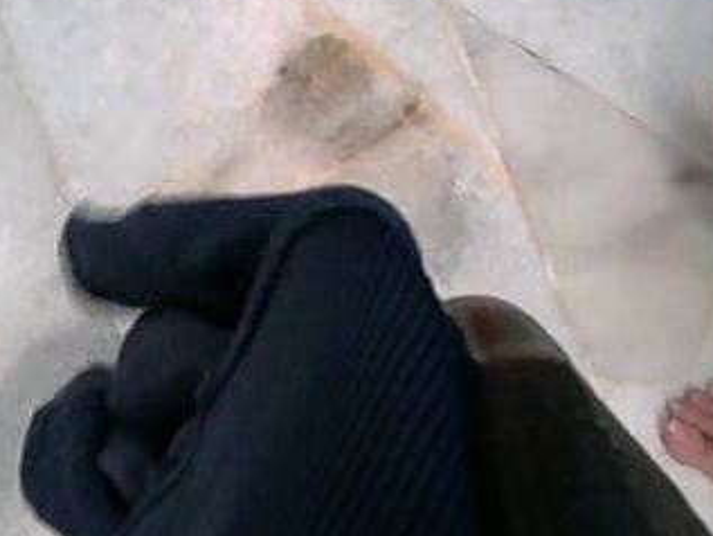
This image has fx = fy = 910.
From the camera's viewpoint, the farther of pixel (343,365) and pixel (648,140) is pixel (648,140).
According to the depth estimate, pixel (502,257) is 73.1 cm from the camera.
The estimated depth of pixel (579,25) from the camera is 78.5 cm.
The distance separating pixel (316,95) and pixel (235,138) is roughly 7.3 cm.
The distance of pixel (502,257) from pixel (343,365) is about 67.6 cm.
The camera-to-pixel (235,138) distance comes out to 69.2 cm.
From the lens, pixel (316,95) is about 71.5 cm away.
